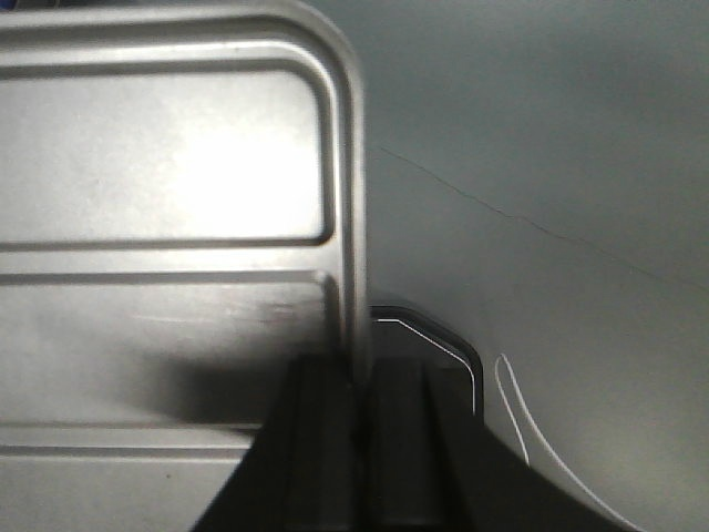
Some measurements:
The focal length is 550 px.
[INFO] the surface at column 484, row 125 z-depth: 93 centimeters
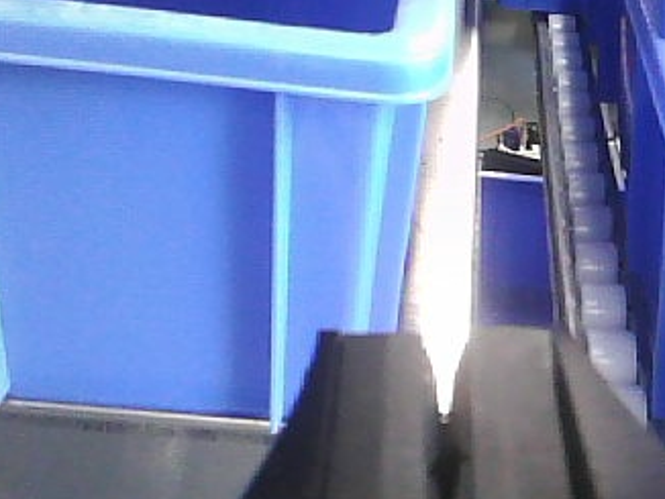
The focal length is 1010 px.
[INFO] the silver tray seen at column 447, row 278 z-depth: 45 centimeters
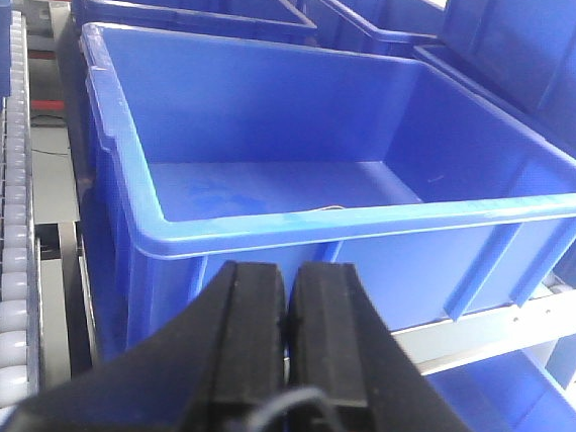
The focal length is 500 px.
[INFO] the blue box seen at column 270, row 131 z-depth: 67 centimeters
